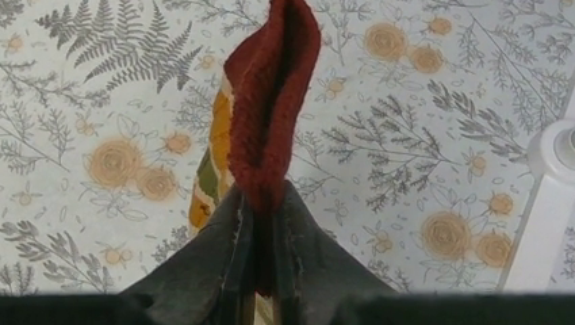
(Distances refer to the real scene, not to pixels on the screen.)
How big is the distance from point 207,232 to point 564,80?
511 mm

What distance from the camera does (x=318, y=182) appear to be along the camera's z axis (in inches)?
19.40

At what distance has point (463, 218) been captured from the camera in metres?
0.489

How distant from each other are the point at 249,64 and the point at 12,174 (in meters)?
0.413

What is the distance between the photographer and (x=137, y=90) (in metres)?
0.511

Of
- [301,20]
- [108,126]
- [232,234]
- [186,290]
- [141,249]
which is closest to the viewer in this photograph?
[186,290]

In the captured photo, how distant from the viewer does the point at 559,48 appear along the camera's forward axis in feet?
1.784

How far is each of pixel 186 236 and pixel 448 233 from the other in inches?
8.36

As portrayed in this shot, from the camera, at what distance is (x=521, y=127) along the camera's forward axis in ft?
1.697

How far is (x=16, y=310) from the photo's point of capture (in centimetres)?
3.4

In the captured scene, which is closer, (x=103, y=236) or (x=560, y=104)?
(x=103, y=236)

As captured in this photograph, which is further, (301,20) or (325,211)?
(325,211)

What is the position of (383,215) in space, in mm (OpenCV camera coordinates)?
(78, 43, 487)

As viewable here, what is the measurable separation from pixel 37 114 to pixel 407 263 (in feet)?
1.105

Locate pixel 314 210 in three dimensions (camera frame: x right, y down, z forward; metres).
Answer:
(0.022, 0.039, 0.485)

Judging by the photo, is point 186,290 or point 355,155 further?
point 355,155

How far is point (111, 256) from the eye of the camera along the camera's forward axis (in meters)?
0.466

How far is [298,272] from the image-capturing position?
8.8cm

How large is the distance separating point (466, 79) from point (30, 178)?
0.388 m

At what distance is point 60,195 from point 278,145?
1.319 feet

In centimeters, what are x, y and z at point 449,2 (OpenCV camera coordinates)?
(15.5, -15.3, 55.4)

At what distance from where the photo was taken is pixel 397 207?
0.490 meters

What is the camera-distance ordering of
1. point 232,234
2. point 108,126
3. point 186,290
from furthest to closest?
point 108,126 → point 232,234 → point 186,290
